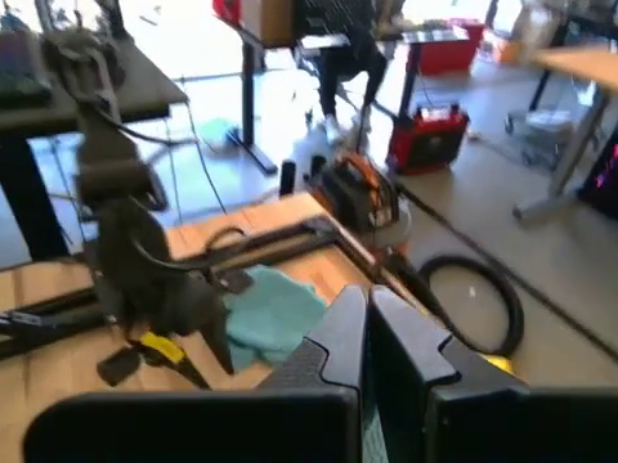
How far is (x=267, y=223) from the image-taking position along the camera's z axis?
88.8cm

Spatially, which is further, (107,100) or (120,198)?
(107,100)

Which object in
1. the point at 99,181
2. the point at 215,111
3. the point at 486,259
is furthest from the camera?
the point at 215,111

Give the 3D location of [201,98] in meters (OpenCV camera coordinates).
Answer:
(-0.876, -1.091, 3.464)

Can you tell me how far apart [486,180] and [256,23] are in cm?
184.3

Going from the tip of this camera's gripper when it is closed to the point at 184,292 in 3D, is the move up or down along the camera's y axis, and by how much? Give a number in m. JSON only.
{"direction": "down", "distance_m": 0.044}

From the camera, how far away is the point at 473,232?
2413 millimetres

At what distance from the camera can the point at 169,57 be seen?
132.64 inches

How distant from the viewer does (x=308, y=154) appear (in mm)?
2824

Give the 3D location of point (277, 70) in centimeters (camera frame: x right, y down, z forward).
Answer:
(-27.9, -144.8, 376.4)

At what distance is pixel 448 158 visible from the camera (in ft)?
9.62

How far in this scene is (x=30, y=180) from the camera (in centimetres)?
88.1

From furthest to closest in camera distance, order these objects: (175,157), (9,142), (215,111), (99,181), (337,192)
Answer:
(215,111)
(175,157)
(337,192)
(9,142)
(99,181)

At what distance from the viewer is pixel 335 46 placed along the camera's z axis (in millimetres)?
2566

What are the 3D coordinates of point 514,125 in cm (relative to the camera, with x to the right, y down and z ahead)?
(176.1, -91.0, 348.8)

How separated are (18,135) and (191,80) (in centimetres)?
299.6

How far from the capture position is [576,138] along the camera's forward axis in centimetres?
257.6

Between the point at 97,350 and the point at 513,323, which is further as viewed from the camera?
the point at 513,323

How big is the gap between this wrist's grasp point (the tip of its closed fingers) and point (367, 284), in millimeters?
680

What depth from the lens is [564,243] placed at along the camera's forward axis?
2391 mm

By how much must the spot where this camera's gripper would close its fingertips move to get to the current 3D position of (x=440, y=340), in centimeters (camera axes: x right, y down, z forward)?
(0.7, 0.0, -3.6)

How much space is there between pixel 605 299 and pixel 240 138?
7.966ft

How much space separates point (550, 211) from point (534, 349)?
1.26 metres

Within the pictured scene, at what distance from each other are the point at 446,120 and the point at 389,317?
9.409ft

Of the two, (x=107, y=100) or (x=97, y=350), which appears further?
(x=97, y=350)

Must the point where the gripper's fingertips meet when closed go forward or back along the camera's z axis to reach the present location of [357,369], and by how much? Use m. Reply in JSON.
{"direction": "back", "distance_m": 0.045}

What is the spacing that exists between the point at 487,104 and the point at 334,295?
148.58 inches
